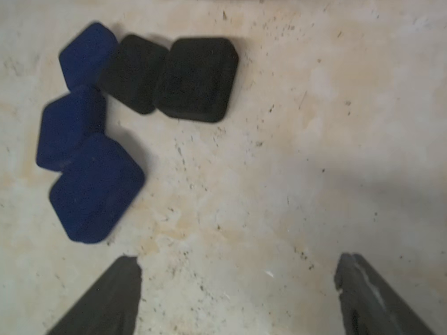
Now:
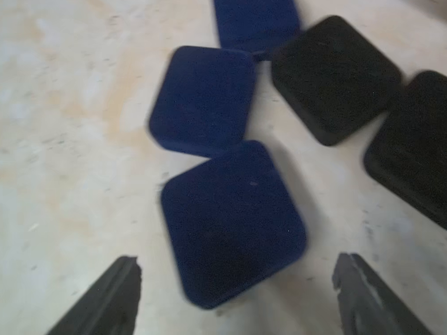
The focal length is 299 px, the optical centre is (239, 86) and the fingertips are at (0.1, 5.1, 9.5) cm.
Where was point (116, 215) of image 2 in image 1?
[42, 227]
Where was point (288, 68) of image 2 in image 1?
[106, 81]
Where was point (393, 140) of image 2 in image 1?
[165, 90]
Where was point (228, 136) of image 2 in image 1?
[80, 140]
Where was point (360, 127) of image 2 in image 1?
[155, 93]
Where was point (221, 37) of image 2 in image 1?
[68, 84]
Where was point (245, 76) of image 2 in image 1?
[84, 100]
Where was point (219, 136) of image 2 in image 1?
[74, 143]
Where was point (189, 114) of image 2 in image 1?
[57, 141]
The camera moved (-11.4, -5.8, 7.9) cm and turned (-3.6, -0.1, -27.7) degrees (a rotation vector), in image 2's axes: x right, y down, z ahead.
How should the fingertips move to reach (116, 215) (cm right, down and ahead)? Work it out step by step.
Match in image 1: (42, 227)
Lens distortion: small
Without the rotation = (42, 227) rotated by (3.6, 0.1, 27.7) degrees = (8, 101)
Parallax in y = 101 − 215 = -114 px
Pixels from centre = 101 − 86 = 15 px
Depth = (focal length × move down − pixels from centre × move ahead) ÷ parallax = (299 × (-5.8) − 15 × 7.9) ÷ (-114) = (-1734.2 − 118.5) ÷ (-114) = -1852.7 ÷ (-114) = 16.3 cm
Right of the camera ≈ -6.7 cm
Down from the camera ≈ 6.5 cm
Offset = (right, down, depth) − fingertips = (-6.7, 6.5, 16.3) − (0.1, 5.1, 9.5) = (-6.8, 1.4, 6.8) cm
Between the fingers? no
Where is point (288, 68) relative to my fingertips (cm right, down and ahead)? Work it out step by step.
Match in image 1: (106, 81)
Lens distortion: small
Without the rotation = (106, 81) rotated by (3.6, 0.1, 27.7) degrees = (128, 1)
Parallax in x = 128 − 288 = -160 px
Pixels from centre = 128 − 239 = -111 px
Depth = (focal length × move right − pixels from centre × move ahead) ÷ parallax = (299 × (-11.4) − (-111) × 7.9) ÷ (-160) = (-3408.6 − (-876.9)) ÷ (-160) = -2531.7 ÷ (-160) = 15.8 cm
Right of the camera = (x − centre x) × depth ÷ focal length = (288 − 239) × 15.8 ÷ 299 = 2.6 cm
Down from the camera = (y − centre y) × depth ÷ focal length = (68 − 86) × 15.8 ÷ 299 = -1.0 cm
Offset = (right, down, depth) − fingertips = (2.6, -1.0, 15.8) − (0.1, 5.1, 9.5) = (2.5, -6.1, 6.3) cm
Between the fingers? no
